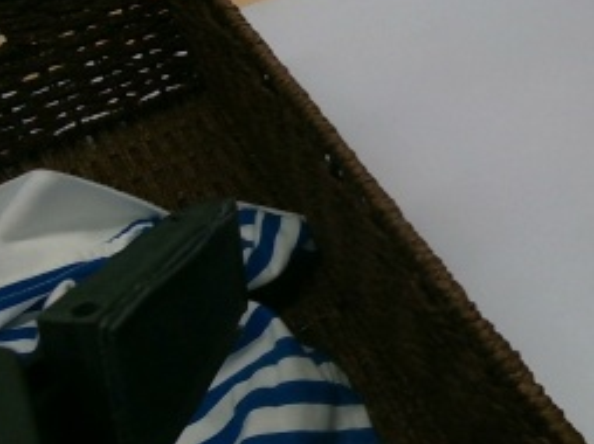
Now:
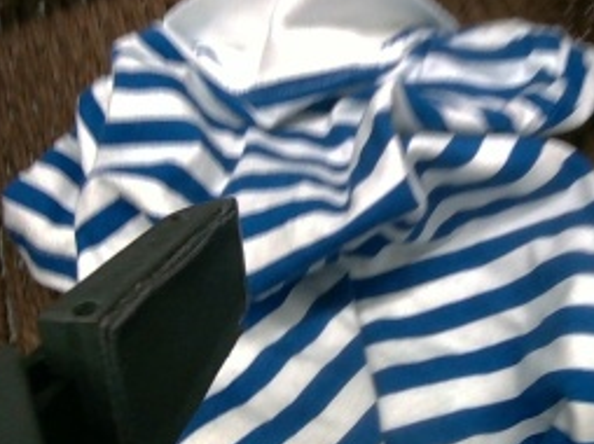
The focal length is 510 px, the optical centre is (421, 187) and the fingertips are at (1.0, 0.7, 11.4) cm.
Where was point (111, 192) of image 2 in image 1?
out of view
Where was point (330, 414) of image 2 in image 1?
out of view
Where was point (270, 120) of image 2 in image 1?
out of view
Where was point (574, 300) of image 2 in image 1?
[250, 432]
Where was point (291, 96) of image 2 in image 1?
[14, 301]
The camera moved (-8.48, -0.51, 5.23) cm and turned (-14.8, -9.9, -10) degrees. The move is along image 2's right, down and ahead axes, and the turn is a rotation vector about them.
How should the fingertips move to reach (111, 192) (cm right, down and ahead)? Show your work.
In image 1: out of view, so can't triangulate
Estimated depth: about 16.3 cm
Right of the camera = (x - centre x) * depth / focal length = (111 - 421) * 16.3 / 510 = -9.9 cm
Down from the camera = (y - centre y) * depth / focal length = (192 - 187) * 16.3 / 510 = 0.2 cm
From the fingertips = (right, down, depth) - fingertips = (-9.9, 0.2, 16.3) - (1.0, 0.7, 11.4) = (-10.9, -0.5, 4.9) cm
Between the fingers? no
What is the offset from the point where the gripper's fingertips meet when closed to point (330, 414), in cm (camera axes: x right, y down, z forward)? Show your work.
In image 1: out of view, so can't triangulate
Estimated depth: about 15.6 cm
Right of the camera = (x - centre x) * depth / focal length = (330 - 421) * 15.6 / 510 = -2.8 cm
Down from the camera = (y - centre y) * depth / focal length = (414 - 187) * 15.6 / 510 = 6.9 cm
From the fingertips = (right, down, depth) - fingertips = (-2.8, 6.9, 15.6) - (1.0, 0.7, 11.4) = (-3.8, 6.2, 4.2) cm
Between the fingers? no
